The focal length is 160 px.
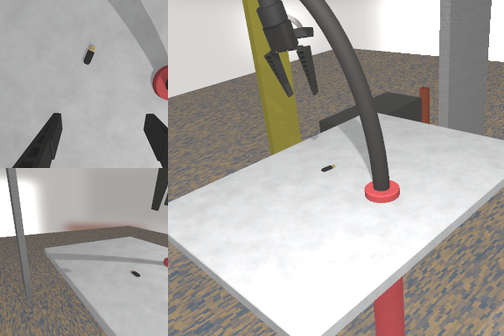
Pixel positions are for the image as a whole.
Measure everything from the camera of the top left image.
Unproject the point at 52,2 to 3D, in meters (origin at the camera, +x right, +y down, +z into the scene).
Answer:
(-0.068, -0.177, 0.341)

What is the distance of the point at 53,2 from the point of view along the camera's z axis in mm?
341

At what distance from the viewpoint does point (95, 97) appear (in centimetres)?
39.3

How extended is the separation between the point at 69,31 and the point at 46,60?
0.087 meters

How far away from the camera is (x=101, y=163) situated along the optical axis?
43.4 cm

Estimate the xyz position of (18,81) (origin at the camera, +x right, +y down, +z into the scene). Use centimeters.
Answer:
(-15.5, -0.7, 37.0)

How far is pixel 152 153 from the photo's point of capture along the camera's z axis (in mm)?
441

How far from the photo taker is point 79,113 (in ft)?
1.309

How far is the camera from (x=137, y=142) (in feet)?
1.410

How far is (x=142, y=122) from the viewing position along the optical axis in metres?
0.418

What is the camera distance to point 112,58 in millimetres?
376

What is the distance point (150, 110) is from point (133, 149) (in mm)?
121

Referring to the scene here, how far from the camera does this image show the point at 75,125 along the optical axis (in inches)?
15.94

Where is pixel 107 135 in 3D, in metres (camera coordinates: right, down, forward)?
(0.064, 0.139, 0.418)

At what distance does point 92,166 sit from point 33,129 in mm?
192

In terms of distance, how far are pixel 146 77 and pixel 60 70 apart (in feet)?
0.711
